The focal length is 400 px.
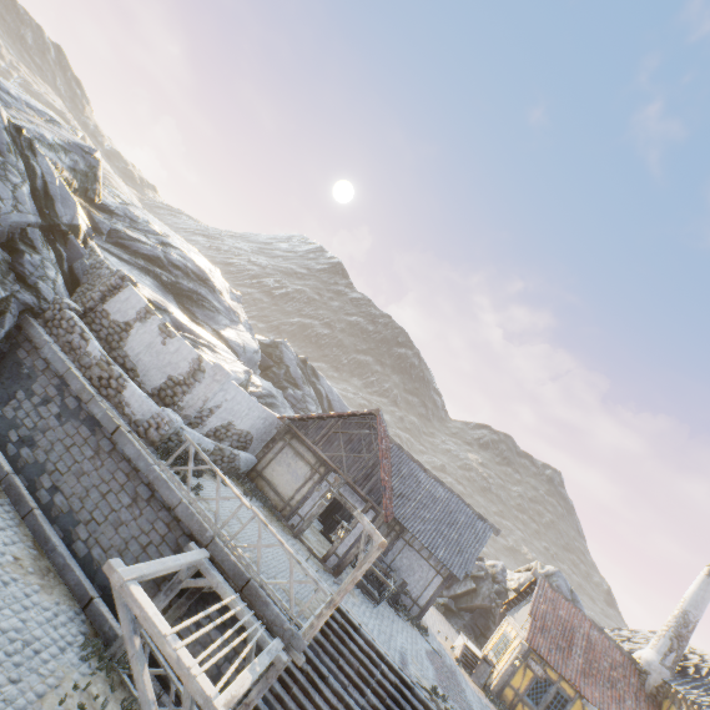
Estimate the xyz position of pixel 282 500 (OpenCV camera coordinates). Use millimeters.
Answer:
(-3006, 6127, 16774)

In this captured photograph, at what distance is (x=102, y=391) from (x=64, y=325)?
3.18 metres

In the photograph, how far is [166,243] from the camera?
88.7 feet

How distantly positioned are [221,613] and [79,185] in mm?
22806

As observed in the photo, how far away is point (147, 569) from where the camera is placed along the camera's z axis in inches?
312

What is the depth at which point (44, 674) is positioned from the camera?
824 cm

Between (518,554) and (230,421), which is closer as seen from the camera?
(230,421)

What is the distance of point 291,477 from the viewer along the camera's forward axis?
55.9ft

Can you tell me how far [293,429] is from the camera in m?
17.4

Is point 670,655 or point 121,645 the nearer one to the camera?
point 121,645

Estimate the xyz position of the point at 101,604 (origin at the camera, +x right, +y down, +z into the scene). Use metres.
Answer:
(-6.39, 6.33, 10.24)

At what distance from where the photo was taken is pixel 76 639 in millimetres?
9417

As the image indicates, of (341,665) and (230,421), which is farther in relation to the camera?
(230,421)

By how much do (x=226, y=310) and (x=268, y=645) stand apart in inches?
966

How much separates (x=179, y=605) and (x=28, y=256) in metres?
12.7

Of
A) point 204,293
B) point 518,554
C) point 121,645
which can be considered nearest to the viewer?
point 121,645

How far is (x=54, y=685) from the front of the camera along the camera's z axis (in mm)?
8206

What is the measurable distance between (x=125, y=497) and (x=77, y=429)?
2.80 meters

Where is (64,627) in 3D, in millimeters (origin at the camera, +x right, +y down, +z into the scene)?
(-6756, 6344, 9447)

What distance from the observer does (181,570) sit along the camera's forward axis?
31.6ft

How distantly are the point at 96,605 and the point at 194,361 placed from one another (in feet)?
23.9

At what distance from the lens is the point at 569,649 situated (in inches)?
740

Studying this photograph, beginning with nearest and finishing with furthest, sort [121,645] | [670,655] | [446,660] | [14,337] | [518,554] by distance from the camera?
[121,645], [14,337], [446,660], [670,655], [518,554]
